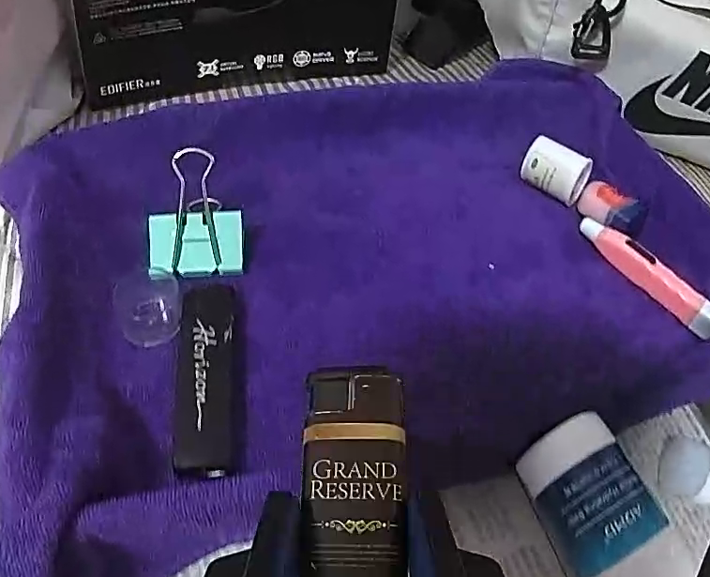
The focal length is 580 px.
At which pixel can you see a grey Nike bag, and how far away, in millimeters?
(689, 30), 305 millimeters

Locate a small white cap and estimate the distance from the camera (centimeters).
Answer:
(689, 466), 19.2 centimeters

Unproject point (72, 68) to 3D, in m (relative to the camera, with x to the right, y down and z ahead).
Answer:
(-0.184, -0.151, 0.330)

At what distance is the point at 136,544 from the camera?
14.7cm

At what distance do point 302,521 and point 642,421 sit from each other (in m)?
0.168

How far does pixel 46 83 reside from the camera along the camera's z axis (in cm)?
30.7

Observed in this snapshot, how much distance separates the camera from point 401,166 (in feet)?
1.031

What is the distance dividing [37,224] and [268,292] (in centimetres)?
10.7

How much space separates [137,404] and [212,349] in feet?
0.116

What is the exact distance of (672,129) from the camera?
0.351 metres

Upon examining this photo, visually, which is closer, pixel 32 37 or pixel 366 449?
pixel 366 449

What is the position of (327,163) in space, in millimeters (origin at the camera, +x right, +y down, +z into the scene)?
(-15, -68, 308)

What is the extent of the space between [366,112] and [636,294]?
6.80 inches

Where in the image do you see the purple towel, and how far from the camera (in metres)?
(408,293), 0.251 metres

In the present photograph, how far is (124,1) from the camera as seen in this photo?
0.977 ft

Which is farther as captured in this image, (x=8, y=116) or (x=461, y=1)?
(x=461, y=1)

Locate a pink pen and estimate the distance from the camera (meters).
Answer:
[652,279], 0.261 meters

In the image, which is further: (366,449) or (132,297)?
(132,297)

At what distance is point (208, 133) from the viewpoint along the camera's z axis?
28.6 centimetres

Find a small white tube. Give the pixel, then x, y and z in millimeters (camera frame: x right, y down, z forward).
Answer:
(555, 166), at (107, -68, 293)

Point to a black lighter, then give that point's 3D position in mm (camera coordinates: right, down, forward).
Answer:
(206, 391), at (-52, 36, 196)

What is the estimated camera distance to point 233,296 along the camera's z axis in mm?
229

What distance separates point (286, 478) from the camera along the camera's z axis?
0.505 ft
